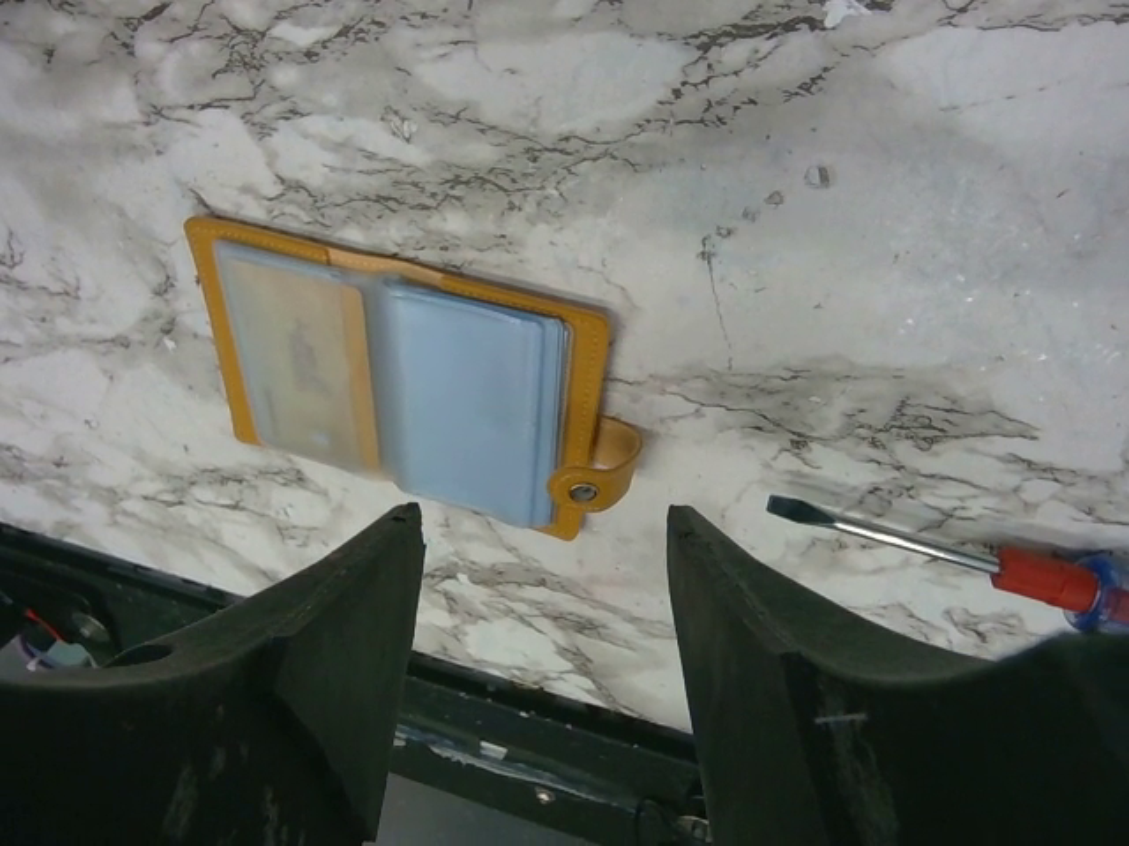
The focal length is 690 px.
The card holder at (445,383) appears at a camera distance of 24.5 cm.
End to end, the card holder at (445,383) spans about 17.4 cm.
